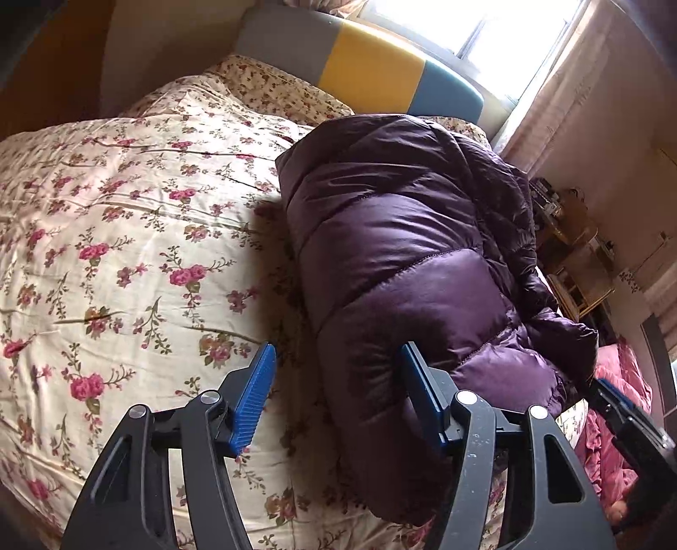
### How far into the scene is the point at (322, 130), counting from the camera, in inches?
8.5 in

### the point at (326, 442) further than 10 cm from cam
yes

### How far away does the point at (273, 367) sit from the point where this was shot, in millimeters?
114 mm

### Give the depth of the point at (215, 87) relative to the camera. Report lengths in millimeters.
587 mm

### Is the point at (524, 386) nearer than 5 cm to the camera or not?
no

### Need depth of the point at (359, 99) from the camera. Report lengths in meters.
0.826 m

